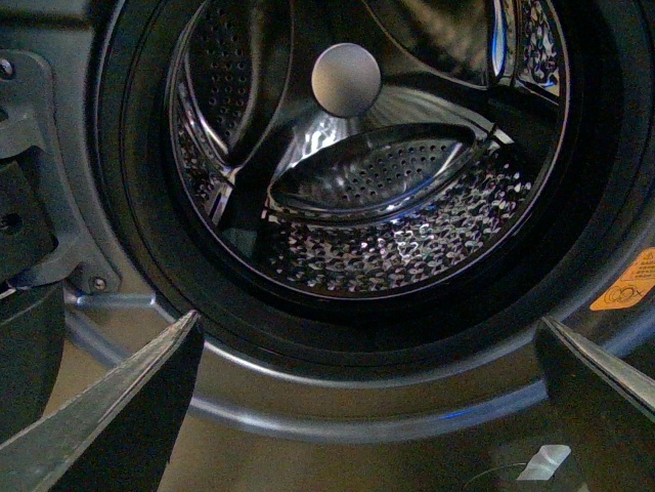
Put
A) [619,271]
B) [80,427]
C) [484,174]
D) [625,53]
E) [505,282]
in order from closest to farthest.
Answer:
1. [80,427]
2. [625,53]
3. [619,271]
4. [505,282]
5. [484,174]

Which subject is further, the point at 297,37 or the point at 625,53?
the point at 297,37

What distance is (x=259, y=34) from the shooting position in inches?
23.55

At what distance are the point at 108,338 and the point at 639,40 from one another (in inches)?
15.20

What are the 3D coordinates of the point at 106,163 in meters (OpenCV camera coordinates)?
(-0.129, -0.052, 0.237)

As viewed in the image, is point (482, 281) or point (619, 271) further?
point (482, 281)

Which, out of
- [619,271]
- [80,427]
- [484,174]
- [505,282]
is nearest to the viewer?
[80,427]

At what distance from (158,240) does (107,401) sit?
0.22 meters

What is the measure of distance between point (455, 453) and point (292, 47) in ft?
1.97

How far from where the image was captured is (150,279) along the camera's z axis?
28.6 centimetres

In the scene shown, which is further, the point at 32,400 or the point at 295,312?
the point at 295,312

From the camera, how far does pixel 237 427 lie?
0.36m

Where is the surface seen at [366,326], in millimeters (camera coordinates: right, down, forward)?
(37, 69, 380)

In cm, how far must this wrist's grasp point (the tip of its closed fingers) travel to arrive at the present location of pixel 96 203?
21.5

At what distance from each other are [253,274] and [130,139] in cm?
17.9

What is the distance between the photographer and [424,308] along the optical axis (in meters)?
0.38

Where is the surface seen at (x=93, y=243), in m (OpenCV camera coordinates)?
(-0.152, -0.005, 0.264)

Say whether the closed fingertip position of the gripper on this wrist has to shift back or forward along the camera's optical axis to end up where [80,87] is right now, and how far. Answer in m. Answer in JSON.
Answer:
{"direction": "forward", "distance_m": 0.113}

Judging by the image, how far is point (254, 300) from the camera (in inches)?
14.01

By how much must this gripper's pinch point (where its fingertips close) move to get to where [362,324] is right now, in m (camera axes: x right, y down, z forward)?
(0.023, 0.049, 0.280)

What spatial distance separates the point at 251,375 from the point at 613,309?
0.29m

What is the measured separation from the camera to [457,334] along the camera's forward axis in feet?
1.12

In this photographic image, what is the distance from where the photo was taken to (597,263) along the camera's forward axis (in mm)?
289

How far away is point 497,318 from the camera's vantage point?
33.2 cm

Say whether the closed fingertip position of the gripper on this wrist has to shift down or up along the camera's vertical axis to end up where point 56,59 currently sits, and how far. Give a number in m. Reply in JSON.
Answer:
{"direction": "up", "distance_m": 0.117}

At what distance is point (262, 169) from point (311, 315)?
0.41 meters

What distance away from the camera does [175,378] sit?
0.08m
